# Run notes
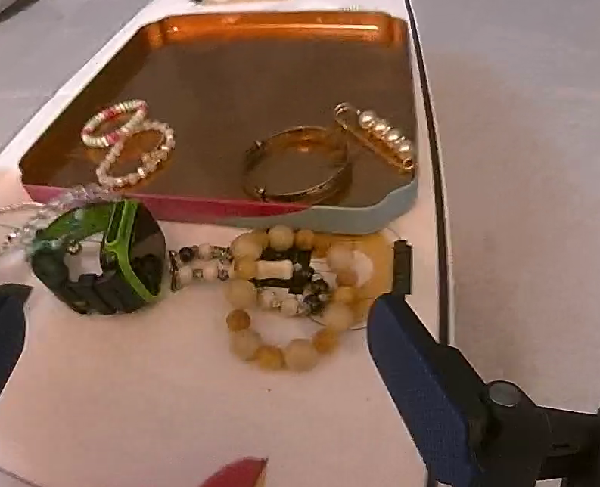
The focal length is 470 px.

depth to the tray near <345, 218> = 221 mm.
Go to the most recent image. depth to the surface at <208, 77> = 357 mm.
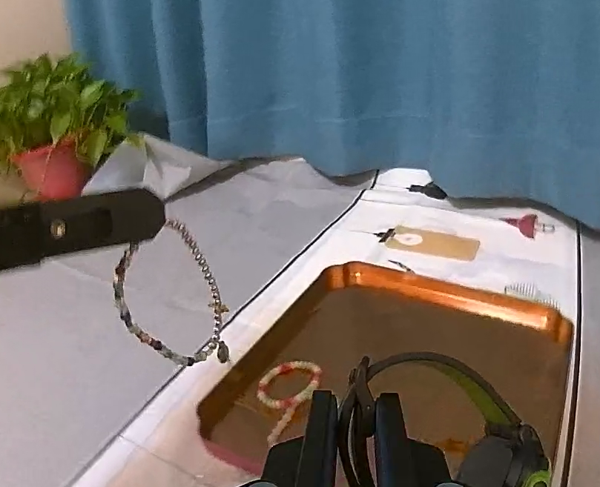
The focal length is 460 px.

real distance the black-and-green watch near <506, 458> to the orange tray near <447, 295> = 333 mm.
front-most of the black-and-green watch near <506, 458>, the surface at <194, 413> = The black-and-green watch near <506, 458>.
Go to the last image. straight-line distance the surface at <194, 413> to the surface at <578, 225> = 544 mm.
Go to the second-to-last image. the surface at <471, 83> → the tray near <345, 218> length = 177 mm.
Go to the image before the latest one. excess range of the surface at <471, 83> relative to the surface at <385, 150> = 49 mm.
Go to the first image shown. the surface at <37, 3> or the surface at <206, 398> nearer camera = The surface at <206, 398>.
